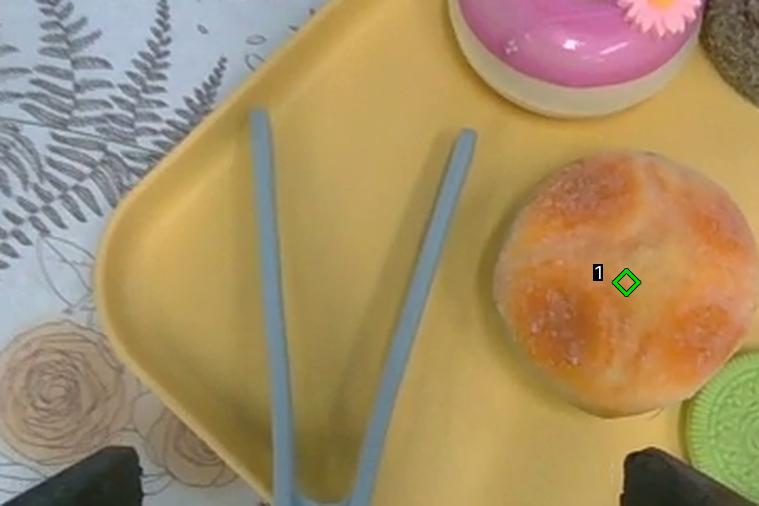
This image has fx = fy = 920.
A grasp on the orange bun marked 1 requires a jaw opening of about 6.3 cm.
